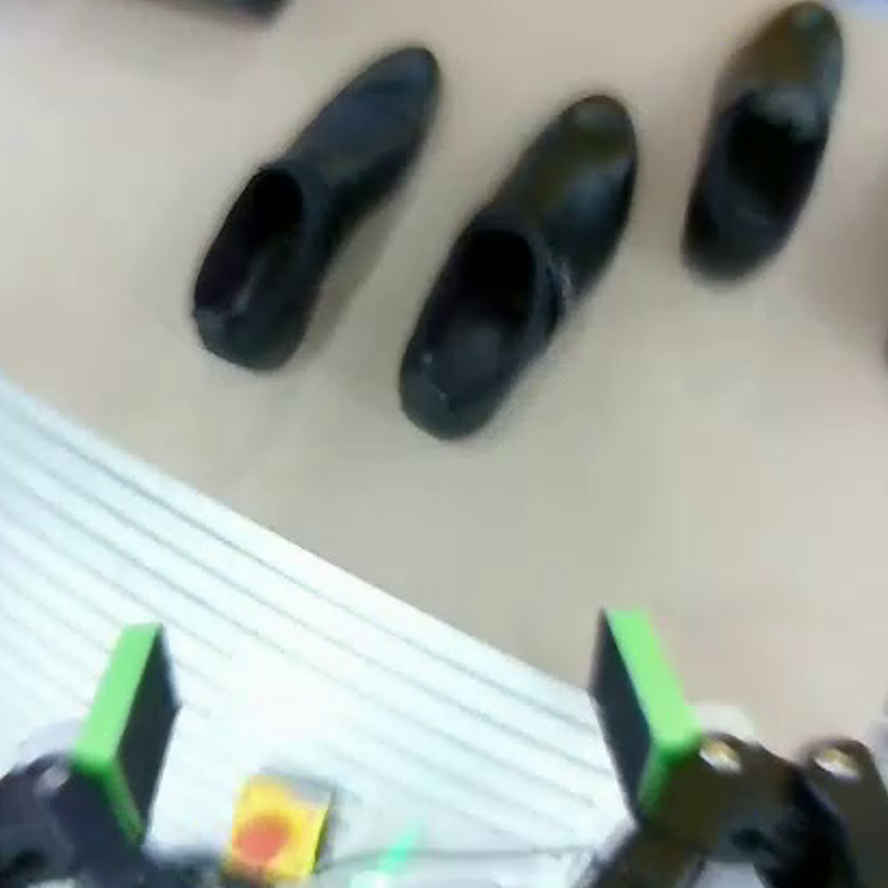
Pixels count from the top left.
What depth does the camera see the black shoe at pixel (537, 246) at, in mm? 444 millimeters, roughly.
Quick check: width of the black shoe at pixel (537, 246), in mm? 81 millimeters
